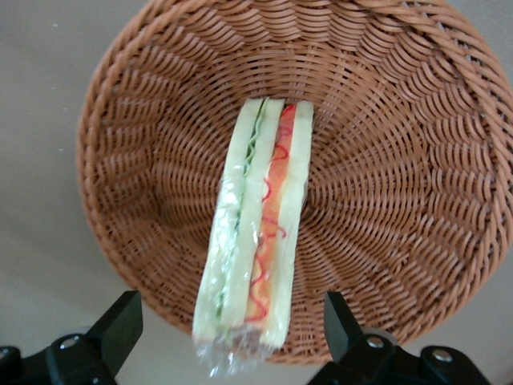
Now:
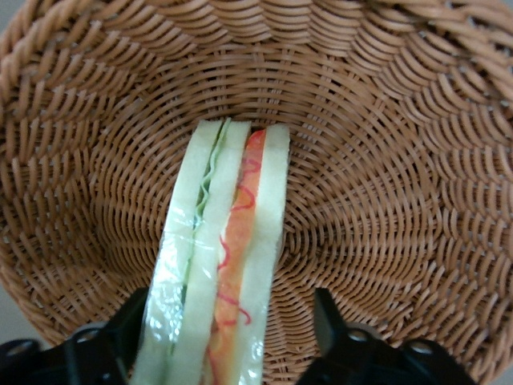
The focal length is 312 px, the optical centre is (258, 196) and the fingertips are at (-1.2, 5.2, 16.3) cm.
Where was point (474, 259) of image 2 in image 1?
[454, 207]
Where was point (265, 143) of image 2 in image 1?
[295, 114]
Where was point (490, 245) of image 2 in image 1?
[465, 193]
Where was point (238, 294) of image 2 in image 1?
[277, 217]
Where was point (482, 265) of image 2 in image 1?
[460, 210]
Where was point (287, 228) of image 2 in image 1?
[309, 184]
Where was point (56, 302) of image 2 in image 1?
[126, 244]
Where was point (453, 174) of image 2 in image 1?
[437, 140]
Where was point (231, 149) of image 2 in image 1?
[270, 119]
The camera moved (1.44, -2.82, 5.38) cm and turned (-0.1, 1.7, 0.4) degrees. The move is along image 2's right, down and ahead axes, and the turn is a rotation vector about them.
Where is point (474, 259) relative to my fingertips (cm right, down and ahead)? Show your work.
Match in image 1: (454, 207)
Lens distortion: small
Corrected for the turn = (454, 207) rotated by (0.1, -1.7, -0.4) degrees = (441, 205)
Disparity in y = 205 - 259 = -54 px
Pixels from centre = 205 - 196 = 9 px
Depth = (focal length * move down - pixels from centre * move ahead) / disparity = (312 * (-2.82) - 9 * 5.38) / (-54) = (-879.84 - 48.42) / (-54) = -928.26 / (-54) = 17.2 cm
Right of the camera = (x - centre x) * depth / focal length = (474 - 258) * 17.2 / 312 = 11.9 cm
Down from the camera = (y - centre y) * depth / focal length = (259 - 196) * 17.2 / 312 = 3.5 cm
Offset = (right, down, depth) - fingertips = (11.9, 3.5, 17.2) - (-1.2, 5.2, 16.3) = (13.1, -1.7, 0.9) cm
Would the fingertips close on that exact spot? no
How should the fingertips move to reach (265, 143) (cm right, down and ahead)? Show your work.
Match in image 1: (295, 114)
Lens distortion: small
Corrected for the turn = (295, 114) rotated by (0.1, -1.7, -0.4) degrees = (285, 113)
Disparity in y = 113 - 143 = -30 px
Pixels from centre = 113 - 196 = -83 px
Depth = (focal length * move down - pixels from centre * move ahead) / disparity = (312 * (-2.82) - (-83) * 5.38) / (-30) = (-879.84 - (-446.54)) / (-30) = -433.3 / (-30) = 14.4 cm
Right of the camera = (x - centre x) * depth / focal length = (265 - 258) * 14.4 / 312 = 0.3 cm
Down from the camera = (y - centre y) * depth / focal length = (143 - 196) * 14.4 / 312 = -2.4 cm
Offset = (right, down, depth) - fingertips = (0.3, -2.4, 14.4) - (-1.2, 5.2, 16.3) = (1.5, -7.6, -1.9) cm
Would the fingertips close on that exact spot? no
